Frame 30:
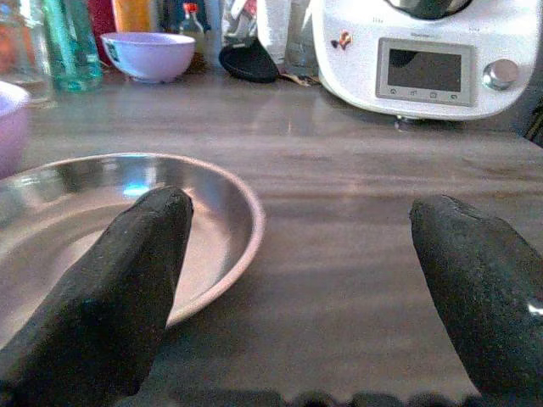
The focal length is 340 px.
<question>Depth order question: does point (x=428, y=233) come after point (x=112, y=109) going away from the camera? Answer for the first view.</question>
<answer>no</answer>
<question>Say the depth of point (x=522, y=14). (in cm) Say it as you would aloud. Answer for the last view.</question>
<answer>forty-three centimetres</answer>
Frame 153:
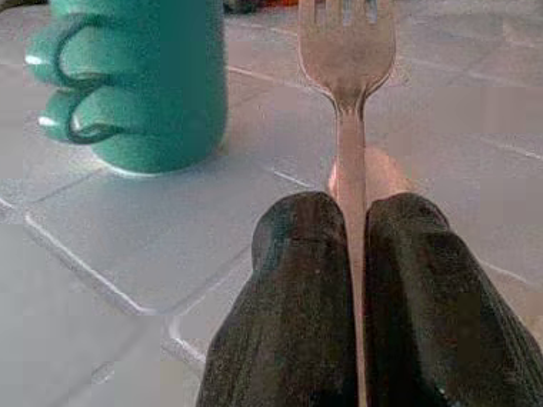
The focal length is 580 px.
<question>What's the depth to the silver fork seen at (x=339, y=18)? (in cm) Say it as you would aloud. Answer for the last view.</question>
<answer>thirteen centimetres</answer>
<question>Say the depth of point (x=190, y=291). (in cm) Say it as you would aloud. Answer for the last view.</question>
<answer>twenty-one centimetres</answer>
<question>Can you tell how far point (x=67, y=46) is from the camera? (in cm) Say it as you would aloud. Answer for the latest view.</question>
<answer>twenty-five centimetres</answer>
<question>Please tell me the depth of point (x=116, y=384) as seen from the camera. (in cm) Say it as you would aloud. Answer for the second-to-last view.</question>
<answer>six centimetres</answer>
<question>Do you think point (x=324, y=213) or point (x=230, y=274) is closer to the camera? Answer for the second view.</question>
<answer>point (x=324, y=213)</answer>
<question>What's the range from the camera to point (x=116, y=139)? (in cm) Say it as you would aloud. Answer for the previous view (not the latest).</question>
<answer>thirty-three centimetres</answer>
